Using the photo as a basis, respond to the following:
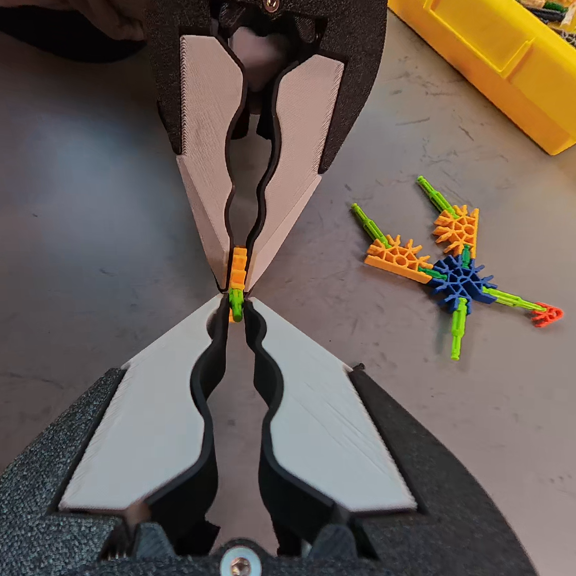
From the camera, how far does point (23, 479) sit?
0.057 metres

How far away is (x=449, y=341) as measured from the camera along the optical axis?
20.9cm

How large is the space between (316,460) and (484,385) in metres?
0.164

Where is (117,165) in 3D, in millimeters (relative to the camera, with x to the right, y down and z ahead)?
(-107, -74, 223)

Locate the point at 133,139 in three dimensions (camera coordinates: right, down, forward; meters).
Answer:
(-0.101, -0.092, 0.234)

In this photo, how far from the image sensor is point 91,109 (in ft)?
0.786

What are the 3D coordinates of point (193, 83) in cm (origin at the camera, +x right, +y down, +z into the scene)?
(-3.9, -7.8, 15.0)

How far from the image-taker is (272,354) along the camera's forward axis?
101 mm

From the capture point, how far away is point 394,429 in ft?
0.260

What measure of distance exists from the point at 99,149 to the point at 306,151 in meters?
0.142

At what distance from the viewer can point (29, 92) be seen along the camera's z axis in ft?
0.775

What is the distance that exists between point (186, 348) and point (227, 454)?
85 millimetres

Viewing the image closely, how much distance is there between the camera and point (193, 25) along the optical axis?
0.146m

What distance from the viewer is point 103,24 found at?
24.1 cm

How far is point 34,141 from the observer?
220mm

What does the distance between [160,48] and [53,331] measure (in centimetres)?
13.5
